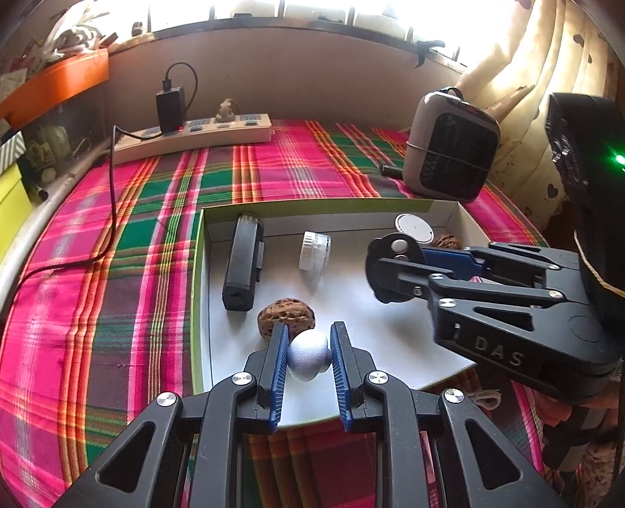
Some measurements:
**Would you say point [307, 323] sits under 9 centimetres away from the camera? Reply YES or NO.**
NO

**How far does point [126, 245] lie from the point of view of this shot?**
17.9 centimetres

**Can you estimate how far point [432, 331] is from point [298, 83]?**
49.6 centimetres

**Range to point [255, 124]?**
32.7 centimetres

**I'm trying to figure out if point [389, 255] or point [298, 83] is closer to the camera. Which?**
point [389, 255]

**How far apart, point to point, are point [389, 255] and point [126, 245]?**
21.7 centimetres

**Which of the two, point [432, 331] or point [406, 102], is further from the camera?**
point [406, 102]

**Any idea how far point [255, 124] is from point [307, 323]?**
31.0 centimetres

